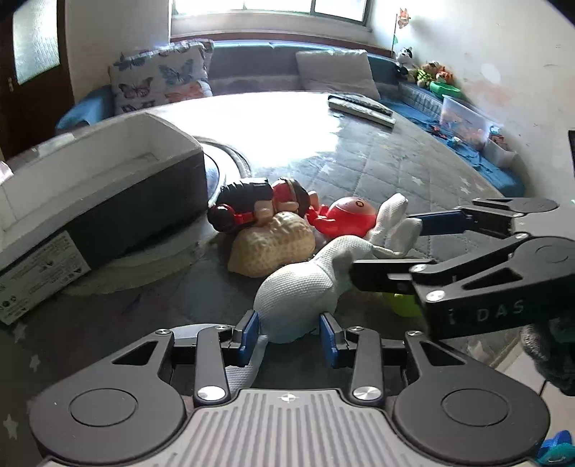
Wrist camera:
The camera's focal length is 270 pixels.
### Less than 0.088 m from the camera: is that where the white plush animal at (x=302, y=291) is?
no

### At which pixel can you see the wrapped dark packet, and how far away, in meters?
I can't spot any wrapped dark packet.

